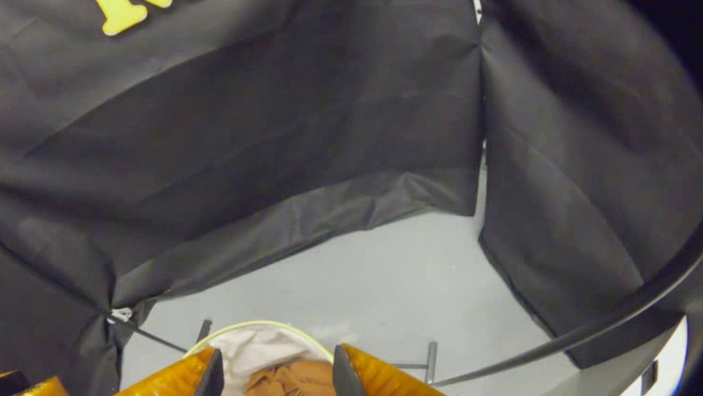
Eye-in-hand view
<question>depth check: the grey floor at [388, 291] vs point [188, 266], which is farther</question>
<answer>Farther: point [188, 266]</answer>
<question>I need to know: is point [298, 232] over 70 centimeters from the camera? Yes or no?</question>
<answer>yes</answer>
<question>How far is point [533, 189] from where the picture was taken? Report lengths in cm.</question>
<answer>About 70.8 centimeters from the camera.</answer>
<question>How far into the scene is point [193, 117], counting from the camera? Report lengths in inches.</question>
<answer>It's 29.0 inches away.</answer>
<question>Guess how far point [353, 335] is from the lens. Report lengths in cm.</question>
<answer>I'd say 94.1 centimeters.</answer>
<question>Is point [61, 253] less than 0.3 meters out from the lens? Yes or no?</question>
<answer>no</answer>
